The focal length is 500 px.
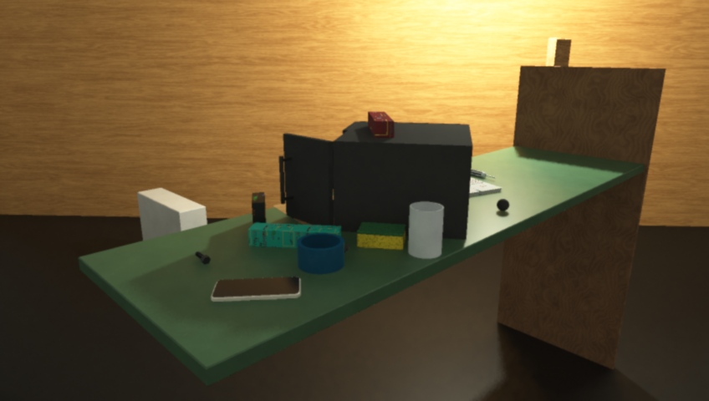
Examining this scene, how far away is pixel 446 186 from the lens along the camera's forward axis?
1.078 metres

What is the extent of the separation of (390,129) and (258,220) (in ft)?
1.185

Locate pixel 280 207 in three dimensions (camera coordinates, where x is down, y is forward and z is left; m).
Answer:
(0.019, 1.329, 0.196)

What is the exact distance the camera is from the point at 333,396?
1921 mm

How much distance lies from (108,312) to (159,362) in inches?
23.71

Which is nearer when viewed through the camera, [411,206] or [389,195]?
[411,206]

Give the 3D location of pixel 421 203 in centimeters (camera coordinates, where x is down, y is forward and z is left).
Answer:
(0.6, 103.8, -13.9)

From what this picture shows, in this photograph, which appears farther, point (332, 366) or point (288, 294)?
point (332, 366)

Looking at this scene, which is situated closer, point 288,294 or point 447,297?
point 288,294

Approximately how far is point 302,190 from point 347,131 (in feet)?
0.606

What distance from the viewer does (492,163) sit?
185.5 centimetres

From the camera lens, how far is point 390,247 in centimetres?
104.7

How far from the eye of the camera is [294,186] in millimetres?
1209

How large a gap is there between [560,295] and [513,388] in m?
0.478

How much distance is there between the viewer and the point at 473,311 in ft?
8.365

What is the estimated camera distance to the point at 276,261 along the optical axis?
3.242 feet

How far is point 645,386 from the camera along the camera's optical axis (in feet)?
6.492
